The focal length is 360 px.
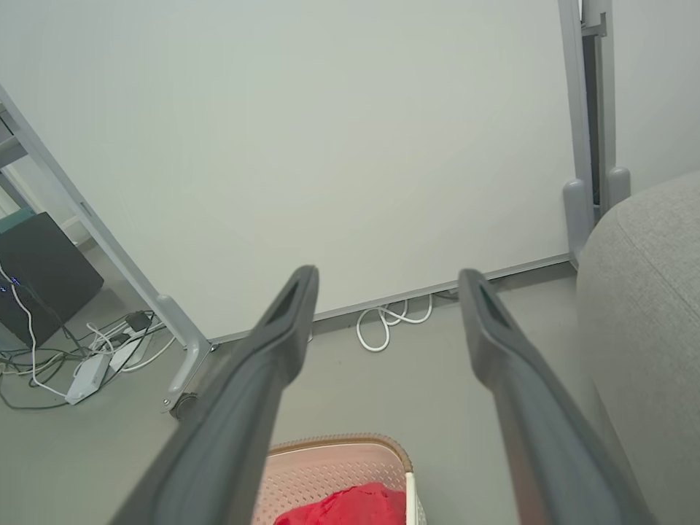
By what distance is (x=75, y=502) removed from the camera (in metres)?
0.82

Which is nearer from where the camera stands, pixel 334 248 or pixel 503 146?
pixel 503 146

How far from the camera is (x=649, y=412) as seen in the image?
0.27 metres

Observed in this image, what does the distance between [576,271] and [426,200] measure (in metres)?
0.41

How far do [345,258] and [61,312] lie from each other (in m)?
1.69

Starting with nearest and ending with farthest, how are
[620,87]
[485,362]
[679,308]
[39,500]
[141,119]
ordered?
[485,362] < [679,308] < [620,87] < [141,119] < [39,500]

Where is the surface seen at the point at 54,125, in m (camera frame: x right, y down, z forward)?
(-0.573, -0.266, 0.730)

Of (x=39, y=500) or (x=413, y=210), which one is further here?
(x=39, y=500)

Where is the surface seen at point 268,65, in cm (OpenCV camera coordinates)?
(-13.6, -33.1, 60.8)

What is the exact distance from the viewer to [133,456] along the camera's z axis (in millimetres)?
869

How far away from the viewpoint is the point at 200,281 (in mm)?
898

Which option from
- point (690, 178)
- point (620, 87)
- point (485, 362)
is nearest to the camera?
point (485, 362)

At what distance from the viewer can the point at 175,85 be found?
0.65 m

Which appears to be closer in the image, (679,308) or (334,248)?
(679,308)

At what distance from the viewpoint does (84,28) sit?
24.42 inches

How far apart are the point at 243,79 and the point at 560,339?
2.455ft

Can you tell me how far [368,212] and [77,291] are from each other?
74.35 inches

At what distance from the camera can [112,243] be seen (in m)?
0.87

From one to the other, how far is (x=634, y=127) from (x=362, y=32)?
19.51 inches

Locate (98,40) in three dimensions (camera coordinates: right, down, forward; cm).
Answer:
(-42.8, -37.7, 62.8)

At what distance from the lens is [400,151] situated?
650mm

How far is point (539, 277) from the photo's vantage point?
802 mm

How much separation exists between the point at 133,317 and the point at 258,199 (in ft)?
2.99
